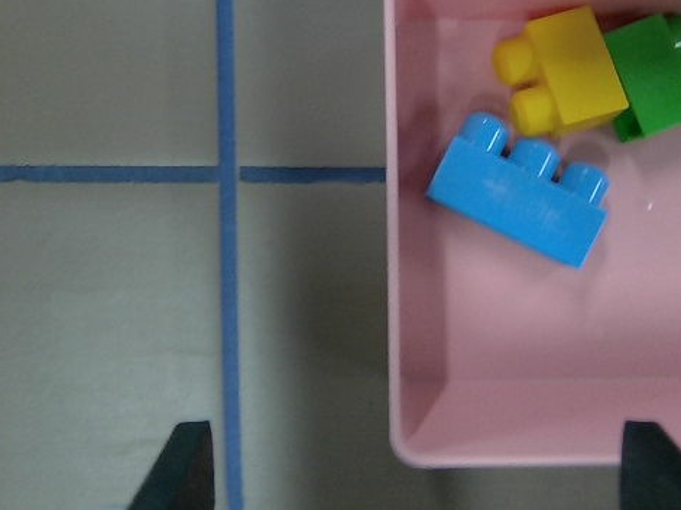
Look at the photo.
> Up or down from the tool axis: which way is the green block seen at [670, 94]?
up
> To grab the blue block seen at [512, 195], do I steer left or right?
right
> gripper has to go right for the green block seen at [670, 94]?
Yes
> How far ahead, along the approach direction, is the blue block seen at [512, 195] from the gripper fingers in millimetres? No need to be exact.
205
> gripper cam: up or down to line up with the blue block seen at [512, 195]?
up
